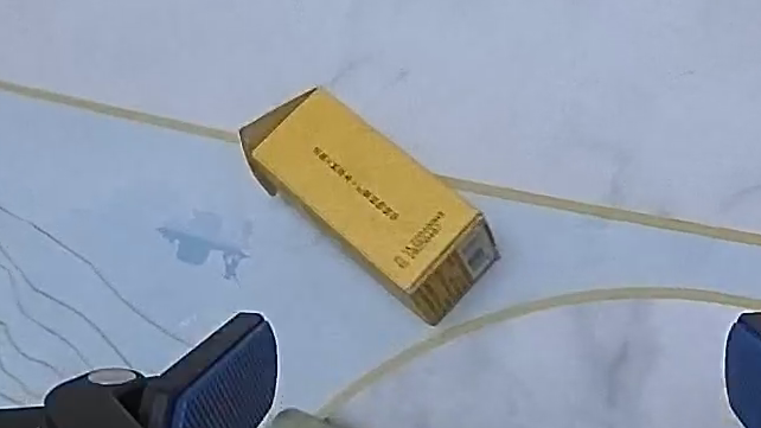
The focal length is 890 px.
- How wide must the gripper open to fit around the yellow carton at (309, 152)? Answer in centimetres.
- approx. 3.1 centimetres
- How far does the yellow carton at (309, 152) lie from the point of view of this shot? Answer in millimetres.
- approx. 255 millimetres
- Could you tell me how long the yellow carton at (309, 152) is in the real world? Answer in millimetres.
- approx. 80 millimetres
